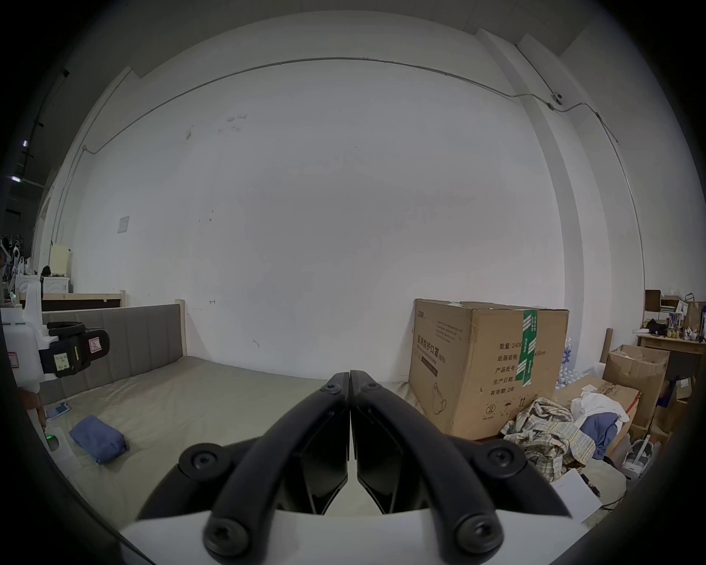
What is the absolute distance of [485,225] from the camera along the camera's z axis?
1.160 m

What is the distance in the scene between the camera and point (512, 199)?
1.160m

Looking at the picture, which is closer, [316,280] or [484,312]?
[484,312]

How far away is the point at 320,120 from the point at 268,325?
142.9 cm

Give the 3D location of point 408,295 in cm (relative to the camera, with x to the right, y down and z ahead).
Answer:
(31.3, 7.2, 115.9)

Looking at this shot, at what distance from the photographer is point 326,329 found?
1.154 meters

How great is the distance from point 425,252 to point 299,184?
87.2cm

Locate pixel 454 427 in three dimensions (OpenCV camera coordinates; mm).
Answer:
(344, 488, 544)

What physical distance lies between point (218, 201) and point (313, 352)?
118.5 cm

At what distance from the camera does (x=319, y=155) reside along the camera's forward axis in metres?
1.177

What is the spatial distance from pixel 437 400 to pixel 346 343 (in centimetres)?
59.7

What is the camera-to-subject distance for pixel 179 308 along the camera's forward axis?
3.601ft

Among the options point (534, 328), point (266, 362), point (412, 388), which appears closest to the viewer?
point (534, 328)

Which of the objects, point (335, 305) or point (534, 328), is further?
point (335, 305)

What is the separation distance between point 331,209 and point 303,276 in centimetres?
42.2

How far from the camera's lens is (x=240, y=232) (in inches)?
45.93

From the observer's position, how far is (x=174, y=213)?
1169mm

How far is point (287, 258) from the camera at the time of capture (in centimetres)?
116.3

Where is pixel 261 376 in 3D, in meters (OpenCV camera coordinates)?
(-0.527, 0.537, 1.059)

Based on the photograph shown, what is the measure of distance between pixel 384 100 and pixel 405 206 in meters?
0.938

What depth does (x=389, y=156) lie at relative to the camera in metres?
1.174

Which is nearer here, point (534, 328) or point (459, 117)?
point (534, 328)

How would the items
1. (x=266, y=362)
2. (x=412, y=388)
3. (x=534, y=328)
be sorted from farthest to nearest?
(x=266, y=362)
(x=412, y=388)
(x=534, y=328)
